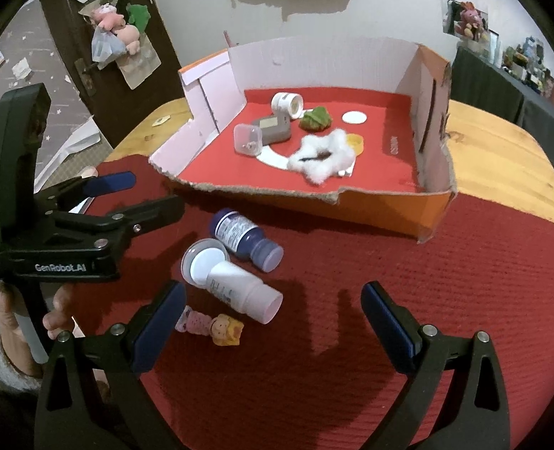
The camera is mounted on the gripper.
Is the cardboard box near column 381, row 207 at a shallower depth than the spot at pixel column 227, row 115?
Yes.

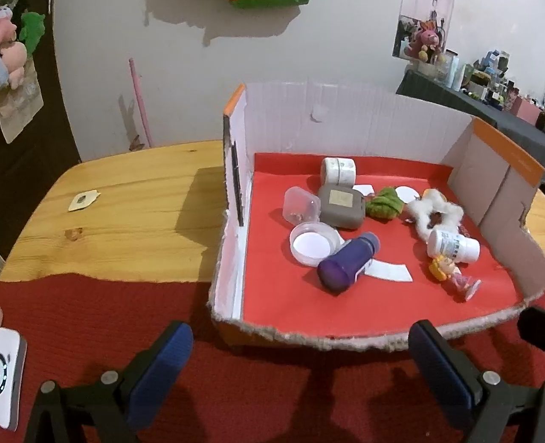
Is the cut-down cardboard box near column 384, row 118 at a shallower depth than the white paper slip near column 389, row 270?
No.

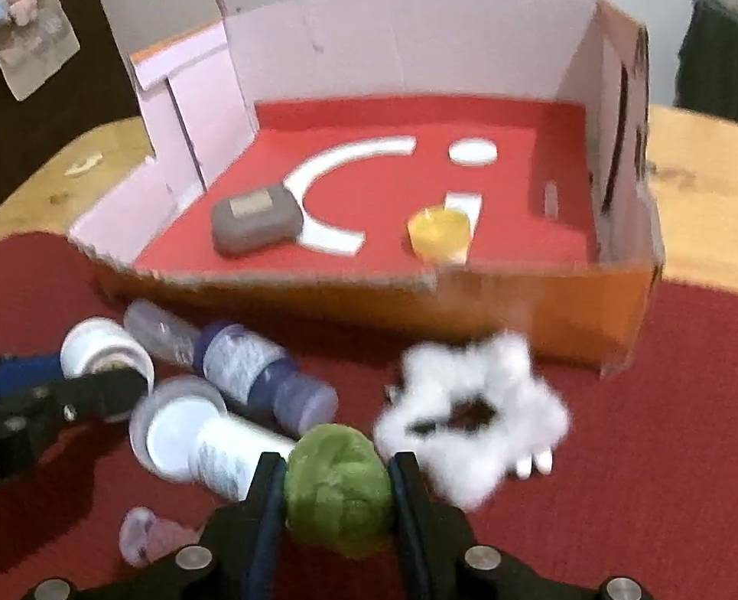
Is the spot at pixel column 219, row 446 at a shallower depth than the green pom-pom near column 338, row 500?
No.

